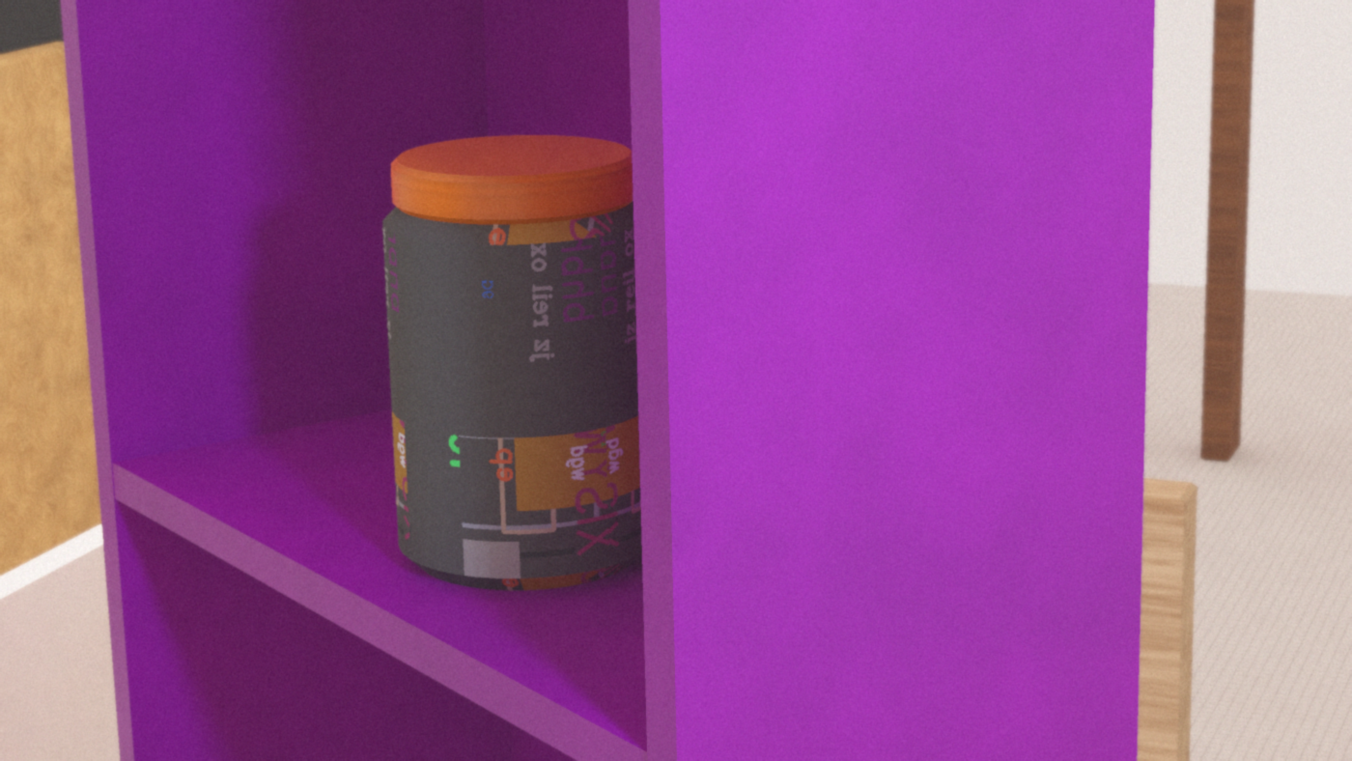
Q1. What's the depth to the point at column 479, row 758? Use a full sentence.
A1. Along the camera's viewing axis, the point at column 479, row 758 is 1.121 meters out.

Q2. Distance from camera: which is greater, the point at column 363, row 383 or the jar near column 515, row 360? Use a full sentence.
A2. For the point at column 363, row 383 versus the jar near column 515, row 360, the deeper object is the point at column 363, row 383.

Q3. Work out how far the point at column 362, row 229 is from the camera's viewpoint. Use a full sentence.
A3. Measured from the camera, the point at column 362, row 229 is 1.040 meters away.

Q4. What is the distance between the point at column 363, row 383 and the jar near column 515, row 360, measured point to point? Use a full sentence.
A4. The point at column 363, row 383 and the jar near column 515, row 360 are 0.239 meters apart.

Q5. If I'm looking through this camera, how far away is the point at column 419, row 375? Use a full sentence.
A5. Looking through the camera, the point at column 419, row 375 is about 0.840 meters away.

